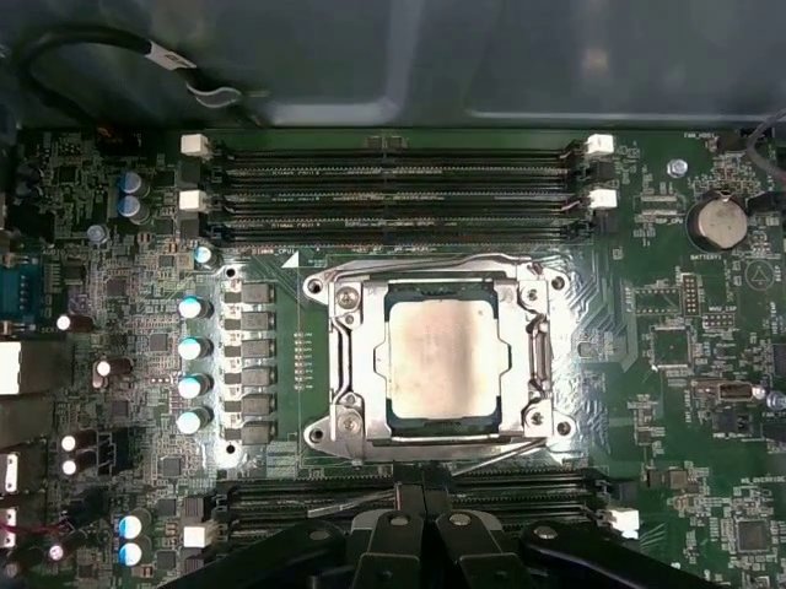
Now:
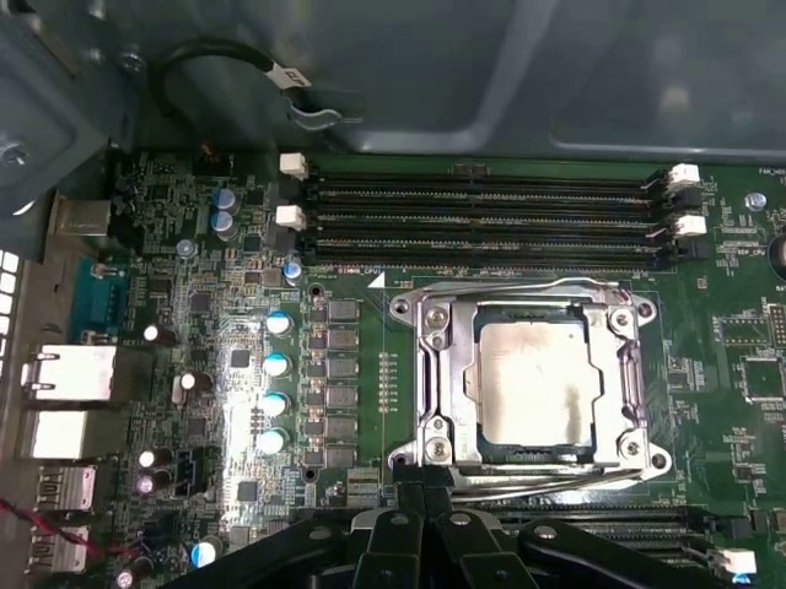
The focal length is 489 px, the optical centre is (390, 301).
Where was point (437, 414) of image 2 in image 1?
[349, 390]
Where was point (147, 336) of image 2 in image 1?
[60, 326]
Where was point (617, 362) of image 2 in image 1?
[526, 336]
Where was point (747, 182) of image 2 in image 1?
[670, 147]
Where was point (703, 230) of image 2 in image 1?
[613, 203]
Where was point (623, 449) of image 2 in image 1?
[527, 419]
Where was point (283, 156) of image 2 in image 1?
[184, 137]
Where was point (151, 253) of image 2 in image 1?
[63, 239]
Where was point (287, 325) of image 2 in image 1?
[200, 309]
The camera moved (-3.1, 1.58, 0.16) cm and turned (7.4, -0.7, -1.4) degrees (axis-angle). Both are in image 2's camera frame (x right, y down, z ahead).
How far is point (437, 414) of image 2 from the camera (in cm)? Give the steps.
Match in image 1: (349, 390)
Lens distortion: small
Without the rotation = (349, 390) rotated by (-7.4, 0.7, 1.4) degrees = (351, 456)
Shift in x = 351 - 437 = -86 px
Pixels from centre = 351 - 390 = -39 px
Depth = (focal length * move right - pixels from centre * move ahead) / shift = (489 * (-3.1) - (-39) * 0.16) / (-86) = (-1515.9 - (-6.24)) / (-86) = -1509.66 / (-86) = 17.6 cm
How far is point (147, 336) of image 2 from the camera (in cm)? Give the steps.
Match in image 1: (60, 326)
Lens distortion: small
Without the rotation = (60, 326) rotated by (-7.4, 0.7, 1.4) degrees = (63, 382)
Shift in x = 63 - 147 = -84 px
Pixels from centre = 63 - 390 = -327 px
Depth = (focal length * move right - pixels from centre * move ahead) / shift = (489 * (-3.1) - (-327) * 0.16) / (-84) = (-1515.9 - (-52.32)) / (-84) = -1463.58 / (-84) = 17.4 cm
